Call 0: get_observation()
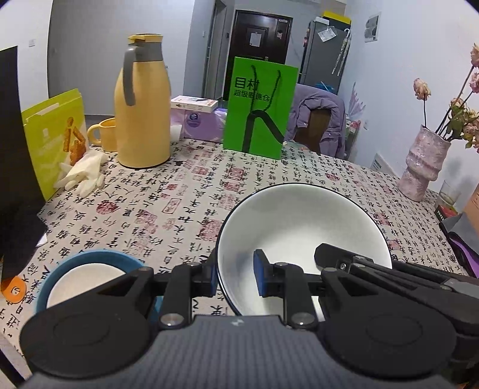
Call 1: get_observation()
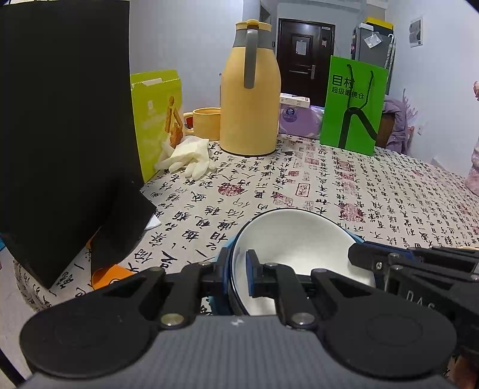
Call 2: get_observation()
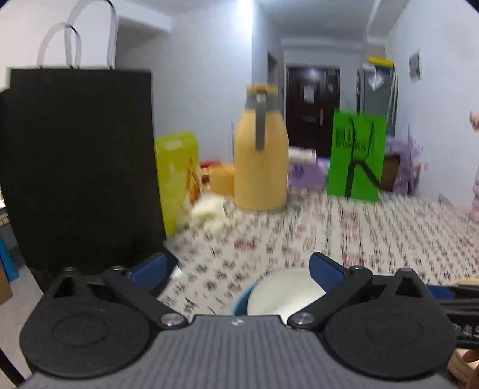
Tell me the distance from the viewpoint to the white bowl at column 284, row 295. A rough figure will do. 21 centimetres
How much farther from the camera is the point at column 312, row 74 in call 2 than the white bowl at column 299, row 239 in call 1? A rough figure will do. 391 centimetres
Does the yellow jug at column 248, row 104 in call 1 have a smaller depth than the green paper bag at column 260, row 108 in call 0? yes
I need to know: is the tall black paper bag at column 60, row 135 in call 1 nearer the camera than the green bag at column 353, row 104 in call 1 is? yes
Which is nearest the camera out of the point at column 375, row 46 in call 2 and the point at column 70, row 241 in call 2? the point at column 70, row 241 in call 2
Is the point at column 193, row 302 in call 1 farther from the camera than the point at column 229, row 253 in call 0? no
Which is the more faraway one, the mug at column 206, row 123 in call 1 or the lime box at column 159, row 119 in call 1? the mug
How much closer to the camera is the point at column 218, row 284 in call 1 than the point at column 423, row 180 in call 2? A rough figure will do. 145 centimetres
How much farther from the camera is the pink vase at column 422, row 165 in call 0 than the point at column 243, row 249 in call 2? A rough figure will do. 11 centimetres
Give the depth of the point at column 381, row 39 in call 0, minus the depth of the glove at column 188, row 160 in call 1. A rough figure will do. 89 centimetres
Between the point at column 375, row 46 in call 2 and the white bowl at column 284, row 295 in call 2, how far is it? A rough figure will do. 415 centimetres
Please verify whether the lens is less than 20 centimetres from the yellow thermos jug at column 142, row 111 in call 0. no
